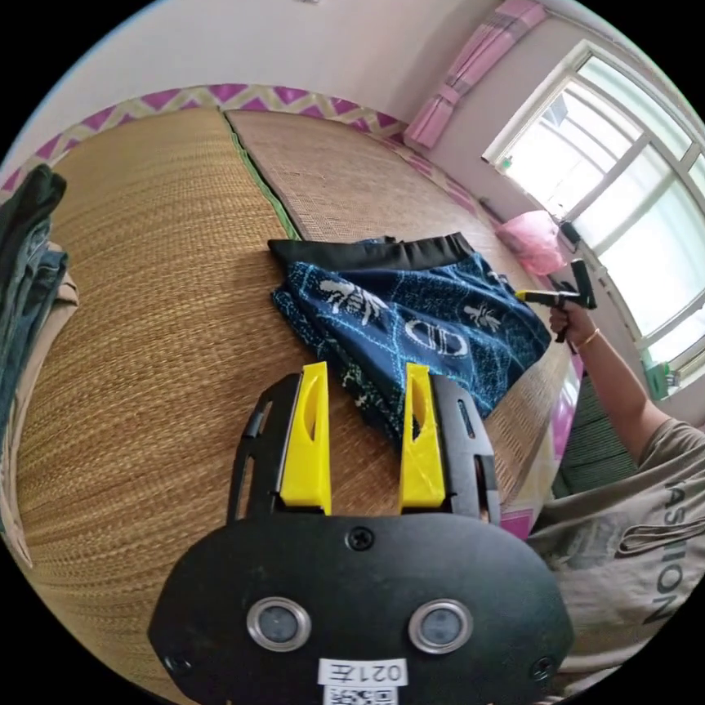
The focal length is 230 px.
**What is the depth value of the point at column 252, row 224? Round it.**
about 32 cm

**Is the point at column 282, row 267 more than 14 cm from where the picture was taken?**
yes

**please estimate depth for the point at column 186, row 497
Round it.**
about 15 cm

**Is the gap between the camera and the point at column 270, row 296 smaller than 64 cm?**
yes

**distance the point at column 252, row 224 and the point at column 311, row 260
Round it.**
about 13 cm

